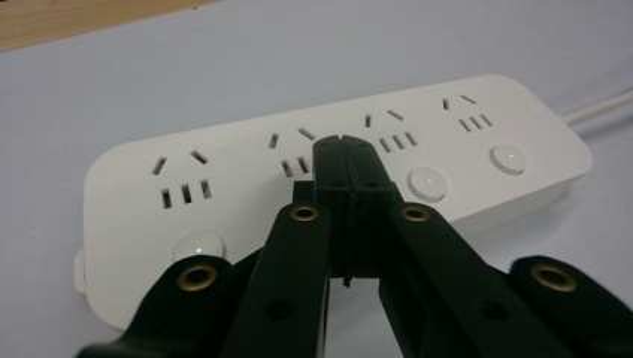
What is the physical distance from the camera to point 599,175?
18.2cm

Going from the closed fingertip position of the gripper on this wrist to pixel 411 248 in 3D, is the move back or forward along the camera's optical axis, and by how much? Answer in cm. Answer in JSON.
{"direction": "back", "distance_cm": 4.1}

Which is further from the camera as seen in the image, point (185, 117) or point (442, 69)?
point (442, 69)

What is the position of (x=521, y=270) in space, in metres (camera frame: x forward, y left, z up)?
(0.062, -0.039, -0.018)

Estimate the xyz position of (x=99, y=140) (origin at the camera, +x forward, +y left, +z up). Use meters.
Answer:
(0.156, 0.105, 0.019)

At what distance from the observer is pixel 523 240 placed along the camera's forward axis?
0.151 m

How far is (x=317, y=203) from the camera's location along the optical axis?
81 millimetres

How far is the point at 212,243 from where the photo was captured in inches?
3.84

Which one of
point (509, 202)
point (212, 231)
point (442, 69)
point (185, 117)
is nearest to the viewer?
point (212, 231)

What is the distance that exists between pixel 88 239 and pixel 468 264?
0.334ft

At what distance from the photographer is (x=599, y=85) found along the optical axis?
0.768 feet

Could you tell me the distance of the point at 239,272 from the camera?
6.7cm

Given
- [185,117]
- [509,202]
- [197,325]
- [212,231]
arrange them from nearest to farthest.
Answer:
1. [197,325]
2. [212,231]
3. [509,202]
4. [185,117]

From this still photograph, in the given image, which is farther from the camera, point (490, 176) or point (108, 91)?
point (108, 91)

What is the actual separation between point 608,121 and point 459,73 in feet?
0.329

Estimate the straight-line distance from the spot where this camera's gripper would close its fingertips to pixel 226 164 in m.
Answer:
0.038

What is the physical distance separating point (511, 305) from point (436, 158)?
0.283 feet

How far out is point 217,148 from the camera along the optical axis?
0.120m

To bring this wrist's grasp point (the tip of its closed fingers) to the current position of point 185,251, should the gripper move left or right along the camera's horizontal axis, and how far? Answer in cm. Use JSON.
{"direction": "left", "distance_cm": 4.3}

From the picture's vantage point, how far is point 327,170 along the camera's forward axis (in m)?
0.091

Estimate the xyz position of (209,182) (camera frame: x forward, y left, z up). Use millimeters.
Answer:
(111, 37, -1)

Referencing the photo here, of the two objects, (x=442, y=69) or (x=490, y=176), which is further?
(x=442, y=69)

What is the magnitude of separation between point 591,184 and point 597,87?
0.102m

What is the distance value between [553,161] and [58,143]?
225mm

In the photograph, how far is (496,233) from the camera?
152mm

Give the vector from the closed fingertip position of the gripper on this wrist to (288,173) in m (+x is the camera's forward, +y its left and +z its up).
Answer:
(0.010, 0.015, -0.003)

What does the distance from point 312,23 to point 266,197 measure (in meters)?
0.176
